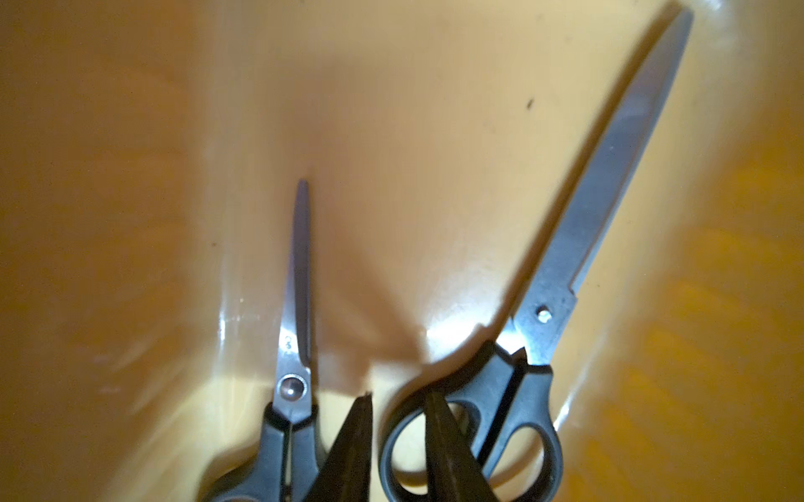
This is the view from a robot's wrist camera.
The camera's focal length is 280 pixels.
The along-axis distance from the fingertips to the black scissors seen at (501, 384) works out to 6 mm.
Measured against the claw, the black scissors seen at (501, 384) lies right.
